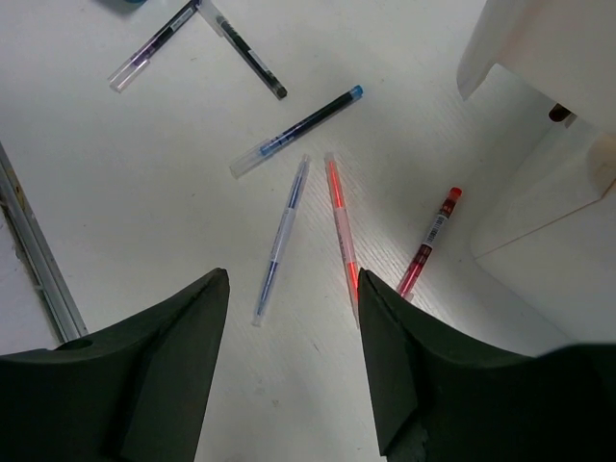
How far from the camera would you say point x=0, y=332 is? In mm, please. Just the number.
313
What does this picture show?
Several pens and pen refills lie scattered on a pale surface beside a large white object, with two dark gripper fingers in the foreground.
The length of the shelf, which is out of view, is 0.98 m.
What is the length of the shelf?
The shelf is 0.98 m long.
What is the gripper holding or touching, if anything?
Nothing, it looks empty.
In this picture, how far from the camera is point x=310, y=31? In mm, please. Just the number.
374
